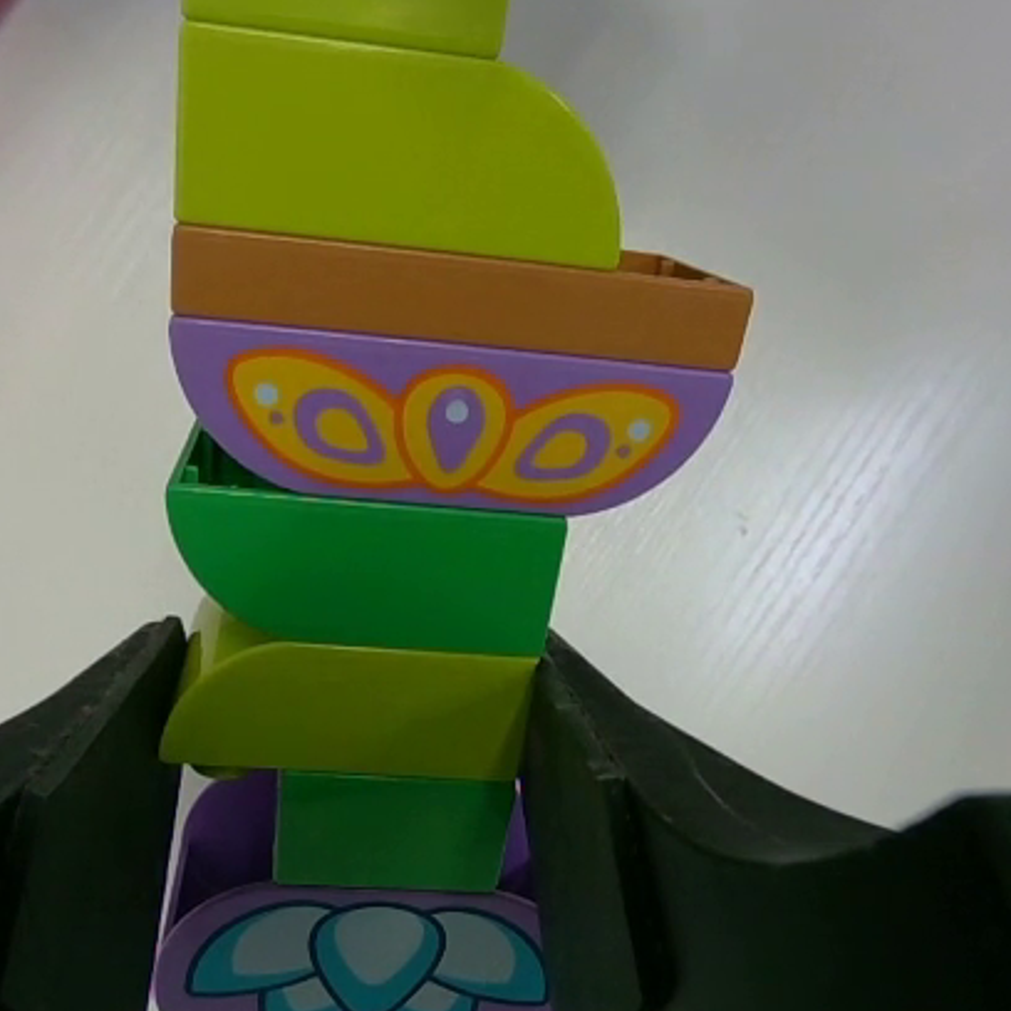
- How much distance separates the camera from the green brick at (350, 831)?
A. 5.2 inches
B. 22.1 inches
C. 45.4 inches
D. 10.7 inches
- A
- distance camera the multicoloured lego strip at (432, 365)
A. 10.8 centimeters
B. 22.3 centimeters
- A
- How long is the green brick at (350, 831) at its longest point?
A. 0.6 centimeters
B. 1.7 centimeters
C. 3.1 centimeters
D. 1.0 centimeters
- C
